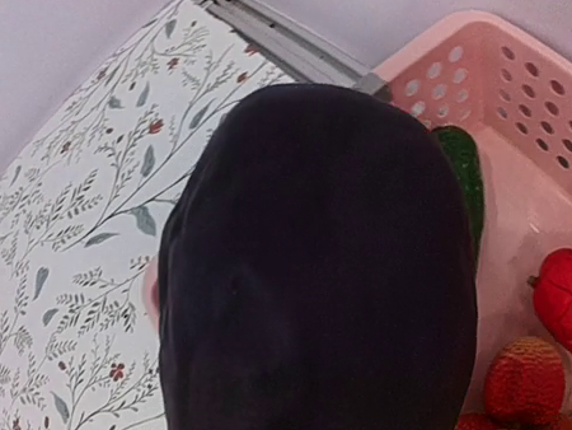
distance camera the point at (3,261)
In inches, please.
The z-distance from the camera to the point at (3,261) is 15 in.

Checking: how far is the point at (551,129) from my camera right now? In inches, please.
The point at (551,129) lies at roughly 7 in from the camera.

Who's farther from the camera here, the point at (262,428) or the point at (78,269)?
Measured from the camera, the farther of the point at (262,428) and the point at (78,269) is the point at (78,269).

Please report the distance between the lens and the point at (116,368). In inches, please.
In camera coordinates, the point at (116,368) has a depth of 11 in.

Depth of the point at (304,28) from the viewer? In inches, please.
The picture puts the point at (304,28) at a depth of 15 in.

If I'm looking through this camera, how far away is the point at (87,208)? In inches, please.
The picture puts the point at (87,208) at a depth of 14 in.

